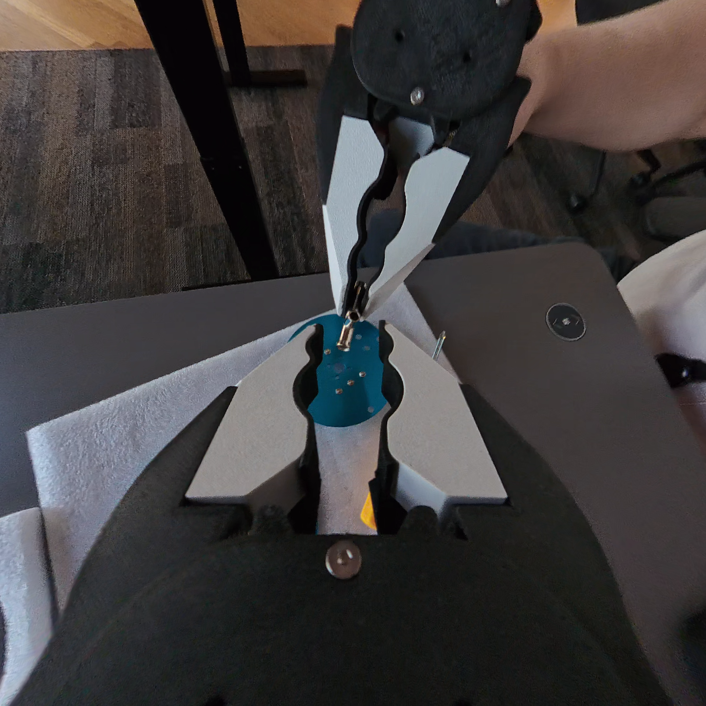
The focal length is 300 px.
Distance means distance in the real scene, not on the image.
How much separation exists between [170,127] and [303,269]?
0.842 meters

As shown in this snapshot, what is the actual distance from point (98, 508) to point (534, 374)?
0.313 meters

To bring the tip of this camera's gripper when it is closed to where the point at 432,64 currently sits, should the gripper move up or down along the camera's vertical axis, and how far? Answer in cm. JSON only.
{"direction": "up", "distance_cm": 10.9}

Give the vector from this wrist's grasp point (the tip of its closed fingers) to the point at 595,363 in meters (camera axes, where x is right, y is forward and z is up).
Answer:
(0.198, 0.088, -0.023)

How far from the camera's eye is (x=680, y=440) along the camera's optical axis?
0.741 feet

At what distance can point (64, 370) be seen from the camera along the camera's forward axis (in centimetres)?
20.6

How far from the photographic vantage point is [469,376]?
0.749ft

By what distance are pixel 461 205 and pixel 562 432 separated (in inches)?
7.18

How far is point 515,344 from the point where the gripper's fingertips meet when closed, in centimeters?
15.9

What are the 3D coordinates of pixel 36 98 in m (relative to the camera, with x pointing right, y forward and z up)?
(-1.261, 1.182, 1.016)

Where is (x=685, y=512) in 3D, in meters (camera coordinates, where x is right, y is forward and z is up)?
(0.235, 0.209, -0.113)

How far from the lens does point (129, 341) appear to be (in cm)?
21.6

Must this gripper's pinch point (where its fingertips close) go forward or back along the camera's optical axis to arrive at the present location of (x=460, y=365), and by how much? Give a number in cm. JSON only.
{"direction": "forward", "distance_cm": 7.7}

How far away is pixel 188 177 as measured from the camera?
112.7 cm

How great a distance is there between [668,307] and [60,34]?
2.313 meters

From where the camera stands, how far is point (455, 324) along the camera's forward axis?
24.1cm

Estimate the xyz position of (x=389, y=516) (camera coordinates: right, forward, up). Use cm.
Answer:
(2.3, 18.6, -10.2)

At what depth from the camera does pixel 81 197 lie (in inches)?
41.72

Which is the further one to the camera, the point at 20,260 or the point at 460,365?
the point at 20,260

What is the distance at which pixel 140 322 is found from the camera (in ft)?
0.725

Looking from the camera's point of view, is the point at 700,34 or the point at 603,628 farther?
the point at 700,34

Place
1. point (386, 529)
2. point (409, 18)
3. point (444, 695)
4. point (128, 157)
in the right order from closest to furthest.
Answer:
point (444, 695) → point (409, 18) → point (386, 529) → point (128, 157)

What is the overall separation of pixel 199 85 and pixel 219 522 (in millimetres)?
578

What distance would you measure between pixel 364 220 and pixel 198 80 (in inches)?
17.84

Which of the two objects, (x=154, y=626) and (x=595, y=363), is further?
(x=595, y=363)

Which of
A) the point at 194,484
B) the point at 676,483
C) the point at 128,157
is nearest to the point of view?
the point at 194,484

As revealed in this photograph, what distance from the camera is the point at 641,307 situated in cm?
30.5
